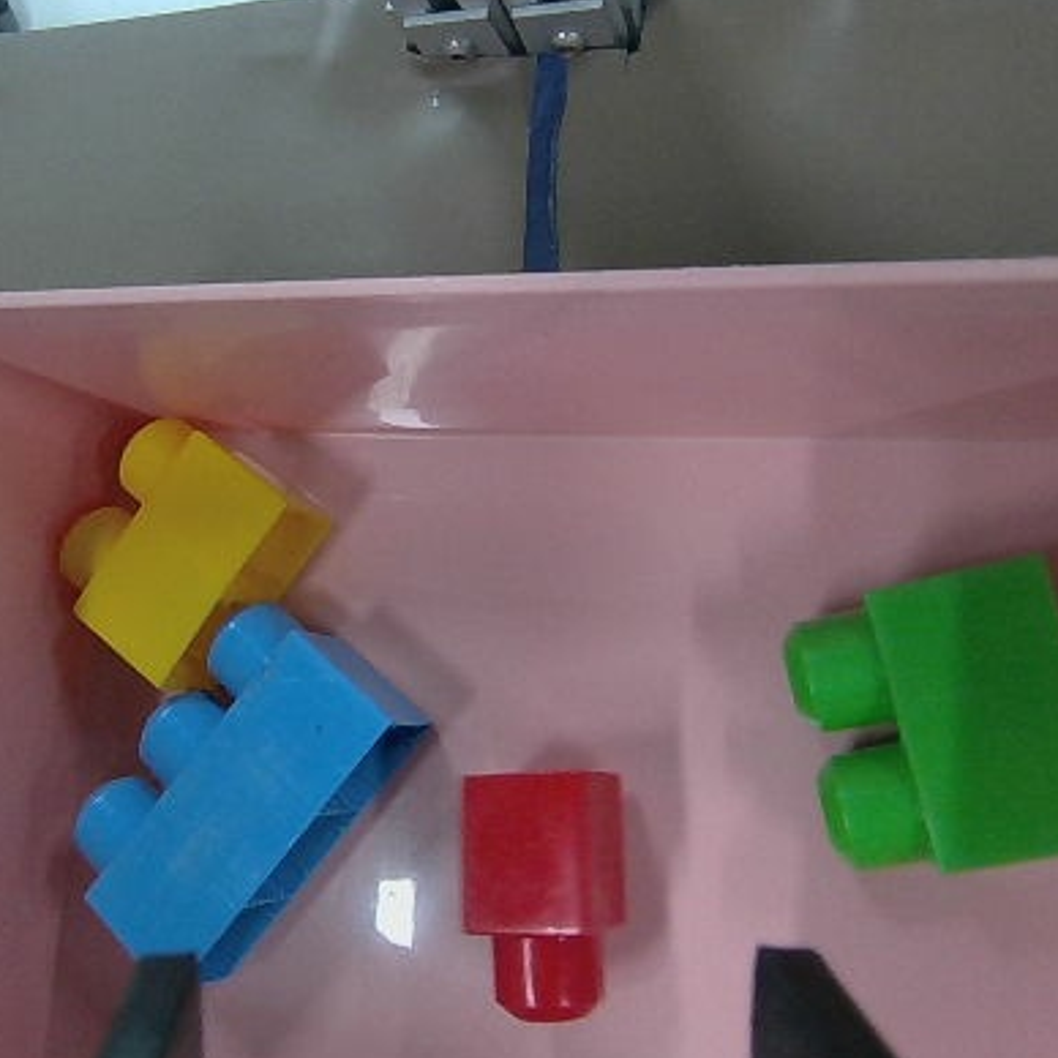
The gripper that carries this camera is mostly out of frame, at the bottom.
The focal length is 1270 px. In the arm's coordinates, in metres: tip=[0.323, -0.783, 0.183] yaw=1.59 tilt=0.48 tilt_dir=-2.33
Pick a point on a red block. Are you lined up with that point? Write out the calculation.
Red block: at (541, 830)
Where the gripper would land: (673, 912)
Gap right in the image ≈ -0.025 m
Gap up in the image ≈ 0.021 m
Image right, in the arm's axes = (cos(yaw), sin(yaw)) = (cos(1.59), sin(1.59)) = (-0.019, 1.000)
Image up, in the arm's axes = (-sin(yaw), cos(yaw)) = (-1.000, -0.019)
Move = gap right * image right + gap up * image up = -0.025 * (-0.019, 1.000) + 0.021 * (-1.000, -0.019) = (-0.021, -0.025) m
Goal = tip + move = (0.323, -0.783) + (-0.021, -0.025) = (0.302, -0.808) m
Length of the move = sqrt((-0.021)^2 + (-0.025)^2) = 0.033 m
Lined up (within 0.02 m)? 0.033 >= 0.02, so no
